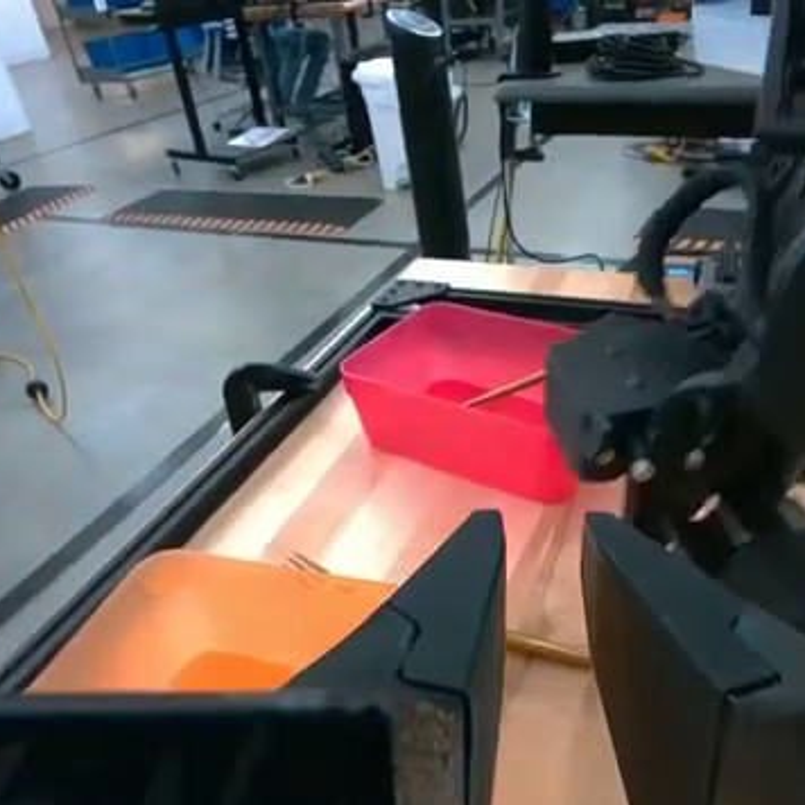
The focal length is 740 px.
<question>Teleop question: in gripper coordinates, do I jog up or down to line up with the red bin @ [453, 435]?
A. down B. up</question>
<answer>A. down</answer>
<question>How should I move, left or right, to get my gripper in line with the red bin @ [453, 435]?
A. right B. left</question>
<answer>B. left</answer>
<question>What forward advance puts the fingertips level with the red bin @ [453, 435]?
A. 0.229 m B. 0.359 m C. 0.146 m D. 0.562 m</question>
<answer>B. 0.359 m</answer>
